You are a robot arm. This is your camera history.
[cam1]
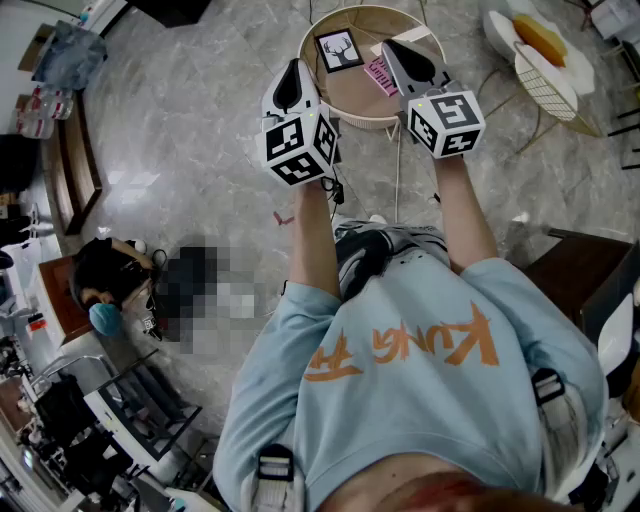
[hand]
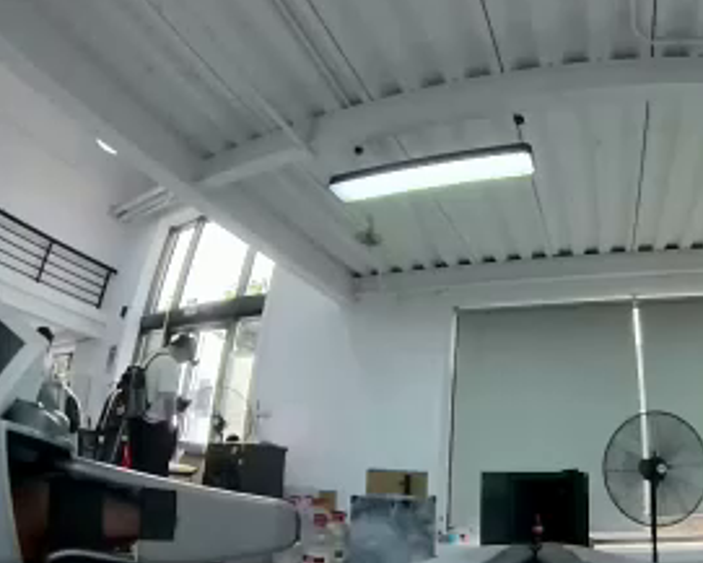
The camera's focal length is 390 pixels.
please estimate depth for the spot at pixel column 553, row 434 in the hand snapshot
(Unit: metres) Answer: 2.72 meters
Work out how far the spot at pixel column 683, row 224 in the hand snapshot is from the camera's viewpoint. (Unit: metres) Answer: 2.21 meters
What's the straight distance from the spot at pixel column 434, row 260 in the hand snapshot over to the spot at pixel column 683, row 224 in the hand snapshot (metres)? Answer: 2.21 meters
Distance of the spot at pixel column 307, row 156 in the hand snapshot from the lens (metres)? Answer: 2.36 meters
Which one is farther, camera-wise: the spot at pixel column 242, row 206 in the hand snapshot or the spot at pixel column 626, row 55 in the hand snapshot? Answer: The spot at pixel column 242, row 206 in the hand snapshot
